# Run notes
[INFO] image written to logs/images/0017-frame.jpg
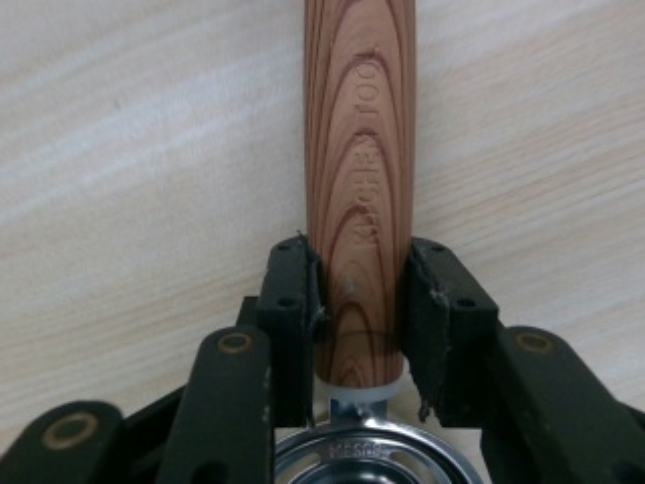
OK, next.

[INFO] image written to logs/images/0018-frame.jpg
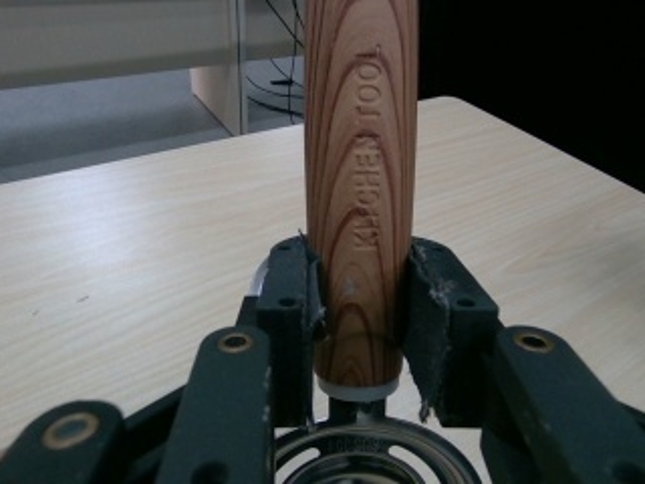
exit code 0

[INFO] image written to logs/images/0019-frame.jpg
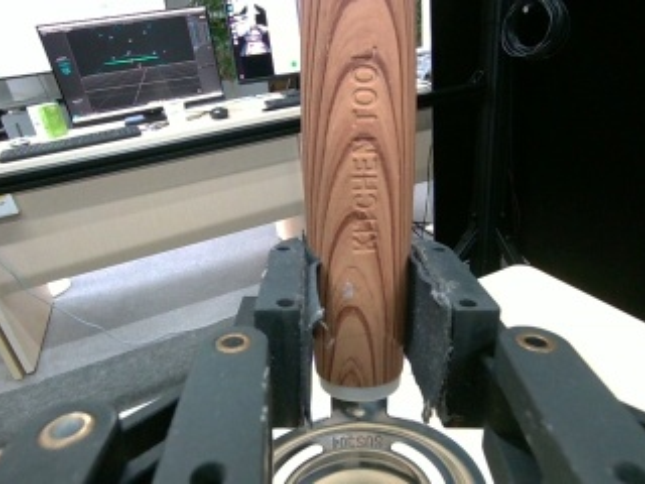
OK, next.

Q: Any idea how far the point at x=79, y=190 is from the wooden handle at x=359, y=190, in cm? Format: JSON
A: {"estimate_cm": 181.9}
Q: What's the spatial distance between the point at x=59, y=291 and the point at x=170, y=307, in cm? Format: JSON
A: {"estimate_cm": 77.0}
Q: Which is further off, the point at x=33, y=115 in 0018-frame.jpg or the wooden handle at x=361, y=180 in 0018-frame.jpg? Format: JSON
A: {"estimate": "point at x=33, y=115 in 0018-frame.jpg"}
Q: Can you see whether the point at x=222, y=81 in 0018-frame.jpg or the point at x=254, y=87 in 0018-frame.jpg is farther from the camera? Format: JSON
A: {"estimate": "point at x=254, y=87 in 0018-frame.jpg"}
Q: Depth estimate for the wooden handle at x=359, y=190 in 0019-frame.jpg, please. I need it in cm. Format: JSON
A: {"estimate_cm": 9.4}
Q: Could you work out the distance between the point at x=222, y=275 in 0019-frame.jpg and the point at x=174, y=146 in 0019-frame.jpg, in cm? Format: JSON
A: {"estimate_cm": 130.4}
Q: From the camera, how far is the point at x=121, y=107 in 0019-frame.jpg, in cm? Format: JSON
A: {"estimate_cm": 204.9}
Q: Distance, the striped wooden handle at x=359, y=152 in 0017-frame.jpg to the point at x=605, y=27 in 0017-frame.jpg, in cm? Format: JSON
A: {"estimate_cm": 9.5}
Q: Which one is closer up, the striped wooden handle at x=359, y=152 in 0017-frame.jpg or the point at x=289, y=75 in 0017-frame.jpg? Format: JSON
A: {"estimate": "striped wooden handle at x=359, y=152 in 0017-frame.jpg"}
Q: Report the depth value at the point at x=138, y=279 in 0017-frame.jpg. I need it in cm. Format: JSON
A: {"estimate_cm": 13.7}
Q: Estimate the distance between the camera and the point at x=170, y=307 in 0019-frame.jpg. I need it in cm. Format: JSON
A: {"estimate_cm": 223.9}
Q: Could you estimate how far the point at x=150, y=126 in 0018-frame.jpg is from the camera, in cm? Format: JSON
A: {"estimate_cm": 232.8}
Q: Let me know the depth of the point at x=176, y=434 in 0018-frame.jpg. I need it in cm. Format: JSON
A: {"estimate_cm": 5.4}
